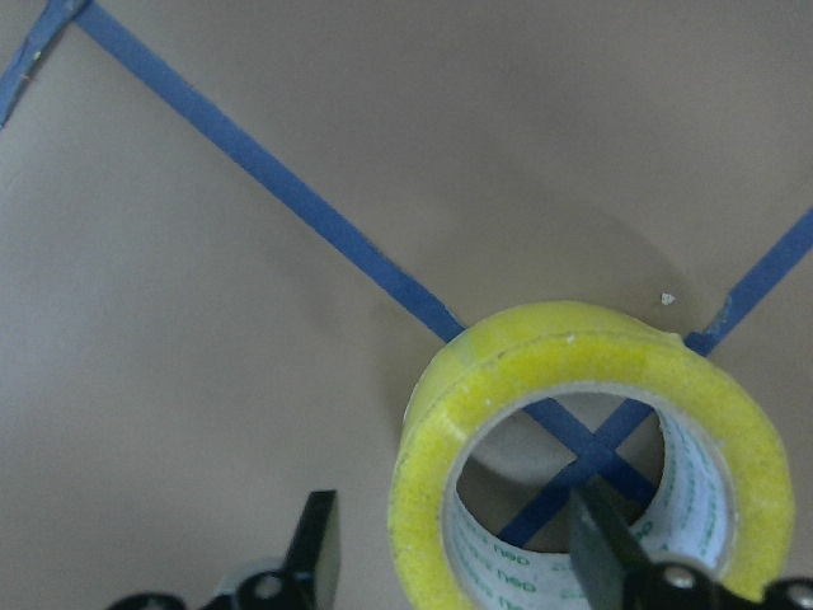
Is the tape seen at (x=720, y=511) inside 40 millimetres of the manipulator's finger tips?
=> No
